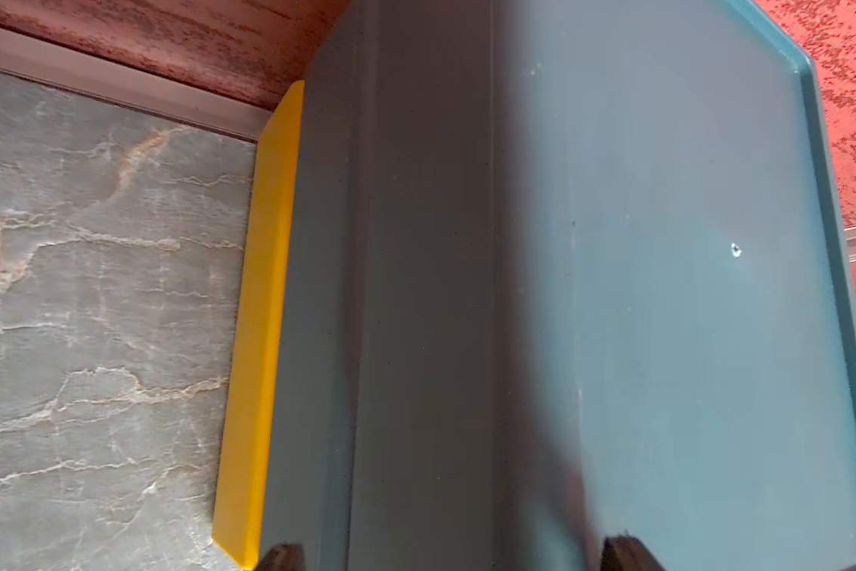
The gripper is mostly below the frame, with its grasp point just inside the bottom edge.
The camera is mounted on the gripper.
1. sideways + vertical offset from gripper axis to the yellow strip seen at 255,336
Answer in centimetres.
9 to the left / 4 down
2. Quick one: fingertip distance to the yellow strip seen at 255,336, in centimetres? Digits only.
17
